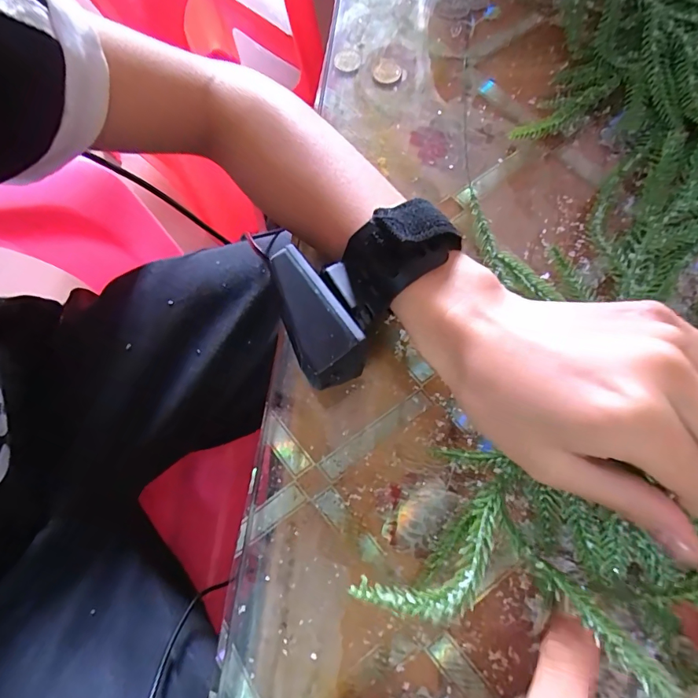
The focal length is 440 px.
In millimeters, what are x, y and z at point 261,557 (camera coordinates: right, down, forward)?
(-43, 104, 220)

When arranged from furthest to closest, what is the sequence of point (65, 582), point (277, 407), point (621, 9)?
point (65, 582) → point (621, 9) → point (277, 407)

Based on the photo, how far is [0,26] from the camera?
158 millimetres

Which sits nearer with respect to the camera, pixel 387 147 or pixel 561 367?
pixel 561 367

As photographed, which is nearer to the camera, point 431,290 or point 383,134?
point 431,290

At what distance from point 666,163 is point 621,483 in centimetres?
18.7

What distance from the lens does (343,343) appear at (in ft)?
0.64

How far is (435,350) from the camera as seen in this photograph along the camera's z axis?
19.0 cm

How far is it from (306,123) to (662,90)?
0.21 metres

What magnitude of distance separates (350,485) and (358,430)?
28mm

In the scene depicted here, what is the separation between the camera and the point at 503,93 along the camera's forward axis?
0.936 feet

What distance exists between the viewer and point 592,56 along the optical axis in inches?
11.14

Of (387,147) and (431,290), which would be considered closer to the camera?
(431,290)

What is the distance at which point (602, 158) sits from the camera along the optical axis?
272mm

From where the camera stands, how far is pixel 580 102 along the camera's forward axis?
0.26 m

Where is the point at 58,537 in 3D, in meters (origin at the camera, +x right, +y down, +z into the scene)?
(-0.216, 0.140, 0.330)

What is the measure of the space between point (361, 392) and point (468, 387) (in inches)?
2.74

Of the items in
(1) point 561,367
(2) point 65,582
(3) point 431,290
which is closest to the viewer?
(1) point 561,367

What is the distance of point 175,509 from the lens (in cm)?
43.6

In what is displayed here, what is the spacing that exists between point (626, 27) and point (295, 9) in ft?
1.66

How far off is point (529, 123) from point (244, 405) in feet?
0.95

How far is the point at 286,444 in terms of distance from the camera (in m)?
0.23

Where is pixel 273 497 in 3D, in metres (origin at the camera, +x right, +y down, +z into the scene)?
(-0.039, 0.077, 0.228)
